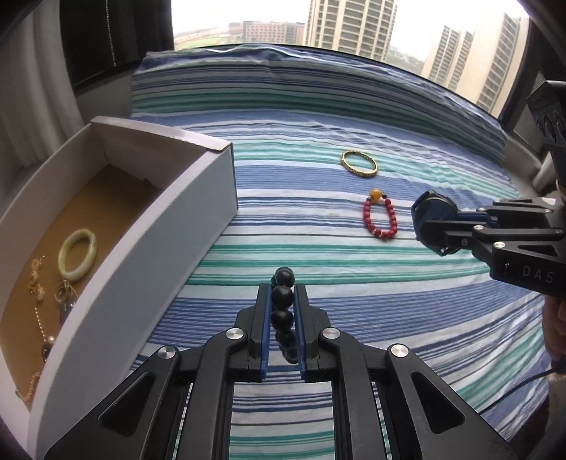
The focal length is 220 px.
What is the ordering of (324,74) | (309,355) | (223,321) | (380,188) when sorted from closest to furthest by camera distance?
(309,355)
(223,321)
(380,188)
(324,74)

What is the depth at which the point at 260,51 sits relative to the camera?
0.39 meters

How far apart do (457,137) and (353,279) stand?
2.005ft

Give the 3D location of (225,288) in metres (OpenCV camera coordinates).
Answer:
(-0.058, 0.060, 0.218)

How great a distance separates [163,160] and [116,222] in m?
0.12

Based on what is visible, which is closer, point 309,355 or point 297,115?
point 309,355

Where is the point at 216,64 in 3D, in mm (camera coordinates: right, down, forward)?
(-147, -371, 383)

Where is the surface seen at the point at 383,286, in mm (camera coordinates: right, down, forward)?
(116, 64, 232)

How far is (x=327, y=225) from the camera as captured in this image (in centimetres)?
27.4

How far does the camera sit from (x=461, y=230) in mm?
118

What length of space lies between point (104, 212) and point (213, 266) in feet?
0.67

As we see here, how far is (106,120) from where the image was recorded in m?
0.24

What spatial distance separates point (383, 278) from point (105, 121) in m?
0.45

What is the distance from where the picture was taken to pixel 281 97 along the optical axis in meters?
0.44

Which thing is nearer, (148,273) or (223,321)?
(148,273)

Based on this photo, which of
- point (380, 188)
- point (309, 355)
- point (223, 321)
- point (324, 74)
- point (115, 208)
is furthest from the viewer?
point (324, 74)

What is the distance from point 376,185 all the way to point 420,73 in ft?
1.83

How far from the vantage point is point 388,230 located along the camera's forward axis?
280 mm

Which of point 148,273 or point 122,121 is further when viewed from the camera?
point 122,121

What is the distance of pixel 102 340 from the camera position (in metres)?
0.11

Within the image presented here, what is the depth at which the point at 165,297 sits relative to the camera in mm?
187

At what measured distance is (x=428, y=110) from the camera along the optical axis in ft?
1.45

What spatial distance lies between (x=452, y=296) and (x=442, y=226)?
172 mm
